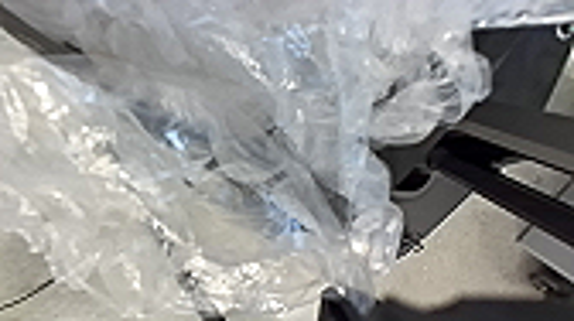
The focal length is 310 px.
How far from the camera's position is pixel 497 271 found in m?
1.238

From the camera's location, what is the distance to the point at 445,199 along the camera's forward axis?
620 millimetres

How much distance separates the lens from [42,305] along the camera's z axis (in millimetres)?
709

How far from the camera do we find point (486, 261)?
1.196 m

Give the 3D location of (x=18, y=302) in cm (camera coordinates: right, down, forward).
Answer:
(-59.8, 31.7, 69.0)

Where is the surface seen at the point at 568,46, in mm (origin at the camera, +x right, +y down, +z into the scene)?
(490, -200, 538)

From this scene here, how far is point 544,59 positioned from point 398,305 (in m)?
0.648

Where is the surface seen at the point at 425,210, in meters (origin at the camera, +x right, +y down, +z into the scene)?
(0.275, 0.098, 0.616)

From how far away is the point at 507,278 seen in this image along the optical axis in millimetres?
1276

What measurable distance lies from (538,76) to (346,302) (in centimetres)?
63.8

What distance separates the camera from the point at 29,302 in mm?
698

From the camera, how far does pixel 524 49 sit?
51.7cm

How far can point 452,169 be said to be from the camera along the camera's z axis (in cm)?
35.3

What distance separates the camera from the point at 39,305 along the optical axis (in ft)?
2.317
